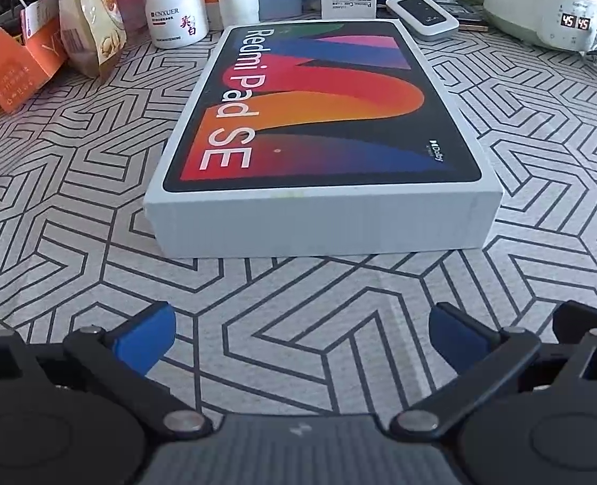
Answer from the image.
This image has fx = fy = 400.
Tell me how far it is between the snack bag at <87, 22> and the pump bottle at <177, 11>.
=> 11.6 cm
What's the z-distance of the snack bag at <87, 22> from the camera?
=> 31.9 cm
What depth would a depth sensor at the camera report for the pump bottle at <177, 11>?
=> 39.3 cm
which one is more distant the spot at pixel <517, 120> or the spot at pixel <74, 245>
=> The spot at pixel <517, 120>
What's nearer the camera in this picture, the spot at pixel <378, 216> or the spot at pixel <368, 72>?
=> The spot at pixel <378, 216>
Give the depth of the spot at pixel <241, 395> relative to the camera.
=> 15.8 cm
